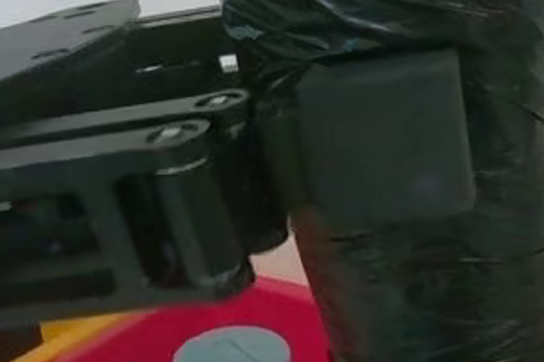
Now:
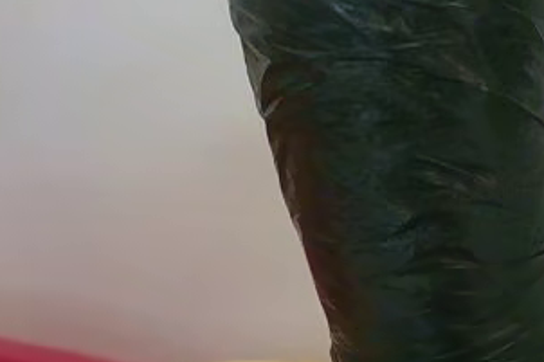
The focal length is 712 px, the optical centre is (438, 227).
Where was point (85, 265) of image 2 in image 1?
hidden
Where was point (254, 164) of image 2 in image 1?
hidden
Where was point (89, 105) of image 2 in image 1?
hidden
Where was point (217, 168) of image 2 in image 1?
hidden
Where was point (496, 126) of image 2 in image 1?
on the gripper
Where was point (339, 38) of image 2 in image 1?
on the gripper
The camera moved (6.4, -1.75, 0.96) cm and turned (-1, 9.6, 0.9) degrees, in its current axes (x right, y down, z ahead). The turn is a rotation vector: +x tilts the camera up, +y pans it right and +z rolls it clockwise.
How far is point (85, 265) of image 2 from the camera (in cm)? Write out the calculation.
Same point in image 1: hidden, so can't triangulate
Depth ~ 36.0 cm
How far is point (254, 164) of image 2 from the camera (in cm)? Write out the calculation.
Same point in image 1: hidden, so can't triangulate
Depth ~ 31.5 cm
